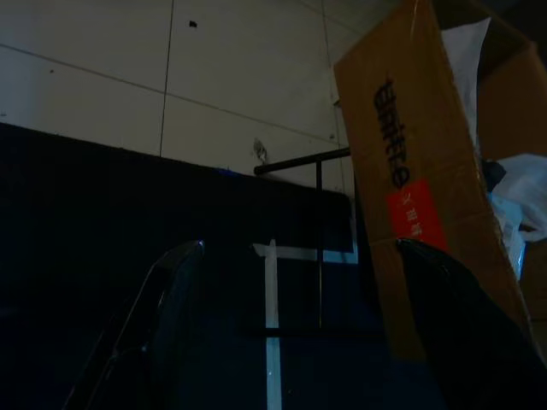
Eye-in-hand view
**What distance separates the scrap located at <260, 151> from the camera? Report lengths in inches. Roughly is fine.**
around 38 inches

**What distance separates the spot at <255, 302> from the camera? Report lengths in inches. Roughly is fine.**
around 32 inches

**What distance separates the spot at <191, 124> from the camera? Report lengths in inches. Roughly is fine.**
around 35 inches

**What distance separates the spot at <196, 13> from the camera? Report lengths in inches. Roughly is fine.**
around 39 inches

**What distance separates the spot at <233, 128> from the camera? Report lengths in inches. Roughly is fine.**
around 37 inches

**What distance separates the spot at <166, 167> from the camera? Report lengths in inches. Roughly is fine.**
around 32 inches

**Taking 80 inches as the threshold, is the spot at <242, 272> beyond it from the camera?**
no

